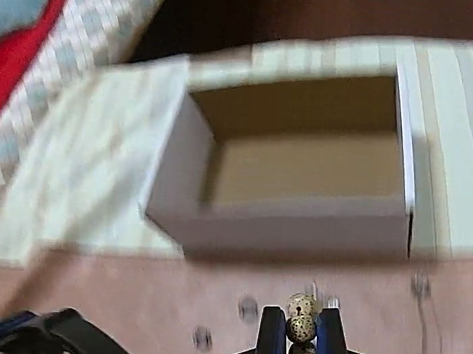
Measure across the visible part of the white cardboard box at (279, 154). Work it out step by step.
Physical size ≈ 14.2 cm
Edge pixels: (279, 80), (279, 259)
Size in pixels = 259 − 80 = 179 px
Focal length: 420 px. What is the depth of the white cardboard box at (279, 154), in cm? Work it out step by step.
Distance from the camera = focal length × physical size ÷ size in pixels = 420 × 14.2 ÷ 179 = 33.3 cm
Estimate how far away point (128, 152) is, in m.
0.395
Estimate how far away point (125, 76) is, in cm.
47.4
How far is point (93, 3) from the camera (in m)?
0.596
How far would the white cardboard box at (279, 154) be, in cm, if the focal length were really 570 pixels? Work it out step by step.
Distance from the camera = focal length × physical size ÷ size in pixels = 570 × 14.2 ÷ 179 = 45.2 cm
